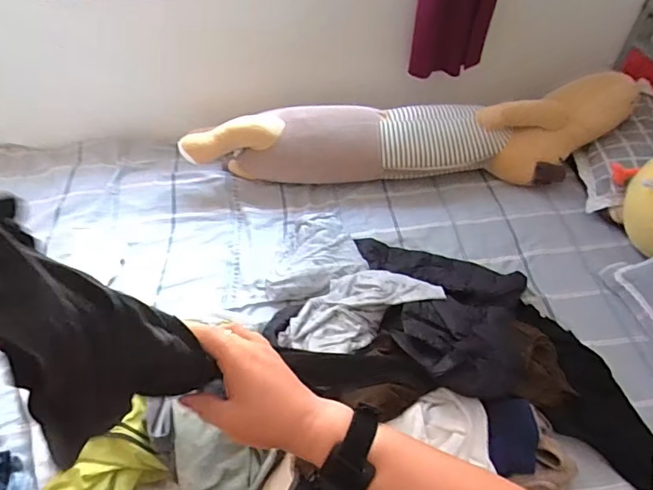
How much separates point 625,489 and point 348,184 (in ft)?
3.051

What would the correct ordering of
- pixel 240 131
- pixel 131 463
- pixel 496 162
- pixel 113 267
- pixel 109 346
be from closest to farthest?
1. pixel 109 346
2. pixel 131 463
3. pixel 113 267
4. pixel 240 131
5. pixel 496 162

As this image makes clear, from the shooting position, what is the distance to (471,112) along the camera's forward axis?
1.265 metres

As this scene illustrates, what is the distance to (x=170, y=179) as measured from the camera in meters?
1.316

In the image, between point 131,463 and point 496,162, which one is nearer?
point 131,463

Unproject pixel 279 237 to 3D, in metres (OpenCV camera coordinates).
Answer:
(-0.121, -0.019, 1.193)

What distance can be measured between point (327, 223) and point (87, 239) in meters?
0.596

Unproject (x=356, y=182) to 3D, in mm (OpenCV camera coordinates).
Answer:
(86, -181, 1337)

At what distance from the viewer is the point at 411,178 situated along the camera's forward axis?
1.355 m

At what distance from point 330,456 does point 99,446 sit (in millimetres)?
486

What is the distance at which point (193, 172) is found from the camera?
4.386ft

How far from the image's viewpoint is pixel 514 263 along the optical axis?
1177 mm

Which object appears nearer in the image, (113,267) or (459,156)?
(113,267)

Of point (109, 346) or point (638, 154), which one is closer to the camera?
point (109, 346)

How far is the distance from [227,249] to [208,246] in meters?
0.050

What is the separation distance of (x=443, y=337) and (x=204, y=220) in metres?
0.701

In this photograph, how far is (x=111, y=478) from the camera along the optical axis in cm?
67.2

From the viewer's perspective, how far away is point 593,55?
1.645 m

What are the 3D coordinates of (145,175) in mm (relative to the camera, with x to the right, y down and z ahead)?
(-519, -199, 1324)

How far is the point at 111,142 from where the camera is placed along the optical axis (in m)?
1.422

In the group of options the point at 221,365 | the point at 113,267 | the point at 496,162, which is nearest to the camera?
the point at 221,365

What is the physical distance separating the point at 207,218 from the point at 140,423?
61.6 cm

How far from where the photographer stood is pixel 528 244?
1208 millimetres
